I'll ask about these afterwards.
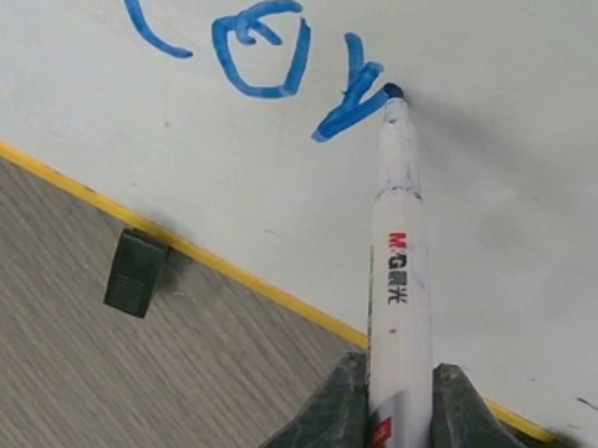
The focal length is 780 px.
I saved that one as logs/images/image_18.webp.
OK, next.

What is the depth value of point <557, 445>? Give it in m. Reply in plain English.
The camera is 0.235 m from point <557, 445>.
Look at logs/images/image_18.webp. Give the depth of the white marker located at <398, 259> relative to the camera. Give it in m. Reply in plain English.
0.130 m from the camera.
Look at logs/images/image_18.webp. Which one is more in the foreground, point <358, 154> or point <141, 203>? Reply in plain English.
Point <358, 154>, by the look of it.
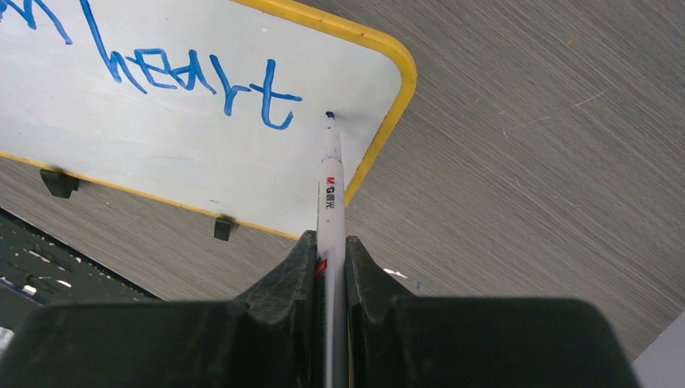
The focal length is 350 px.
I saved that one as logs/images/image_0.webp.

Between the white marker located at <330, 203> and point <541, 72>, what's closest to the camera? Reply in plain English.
Closer: the white marker located at <330, 203>
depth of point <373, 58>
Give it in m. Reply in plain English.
Maybe 0.135 m.
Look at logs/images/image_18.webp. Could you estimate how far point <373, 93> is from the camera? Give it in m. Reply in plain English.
The depth is 0.171 m.
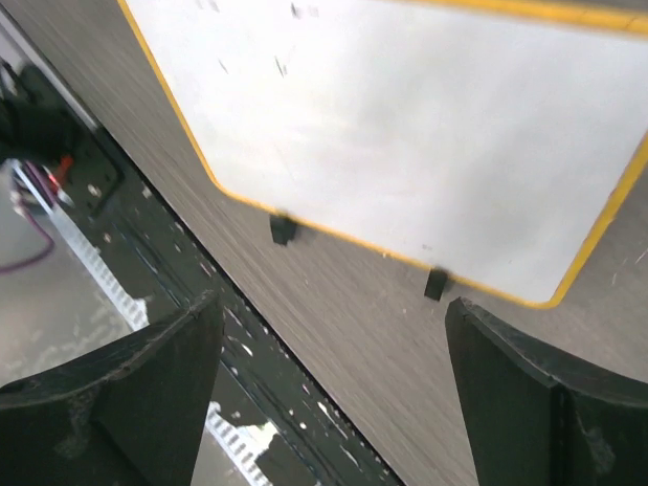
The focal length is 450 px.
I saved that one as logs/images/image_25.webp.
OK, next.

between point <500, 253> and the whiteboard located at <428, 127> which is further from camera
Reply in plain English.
point <500, 253>
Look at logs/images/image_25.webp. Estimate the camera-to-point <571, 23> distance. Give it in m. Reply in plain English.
I'd say 0.160 m.
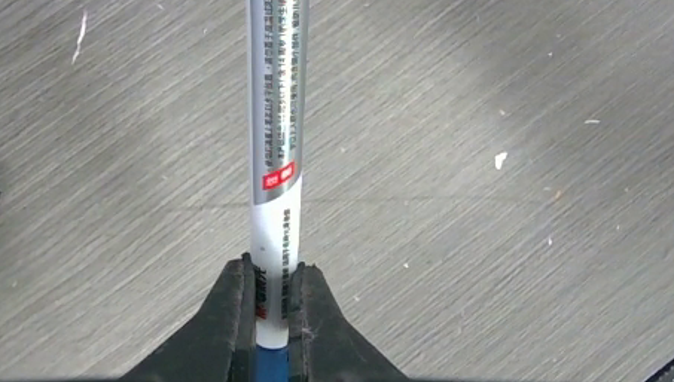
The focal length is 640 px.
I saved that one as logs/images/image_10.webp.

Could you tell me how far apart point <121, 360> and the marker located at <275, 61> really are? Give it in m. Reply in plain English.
Roughly 0.269 m.
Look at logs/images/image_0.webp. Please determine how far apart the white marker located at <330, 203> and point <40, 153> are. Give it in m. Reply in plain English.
My estimate is 0.278 m.
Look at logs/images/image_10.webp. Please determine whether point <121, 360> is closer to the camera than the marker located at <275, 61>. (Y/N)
N
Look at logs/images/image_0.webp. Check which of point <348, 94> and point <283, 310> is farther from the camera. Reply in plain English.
Point <348, 94> is the more distant one.
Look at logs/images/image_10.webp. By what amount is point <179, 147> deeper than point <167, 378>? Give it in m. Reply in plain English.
The gap is 0.247 m.
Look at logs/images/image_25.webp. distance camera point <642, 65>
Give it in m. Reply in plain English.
I'd say 0.159 m.
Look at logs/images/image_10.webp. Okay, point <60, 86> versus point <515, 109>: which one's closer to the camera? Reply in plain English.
Point <60, 86> is closer to the camera.
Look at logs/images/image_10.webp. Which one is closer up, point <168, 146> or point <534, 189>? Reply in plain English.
Point <168, 146> is nearer the lens.
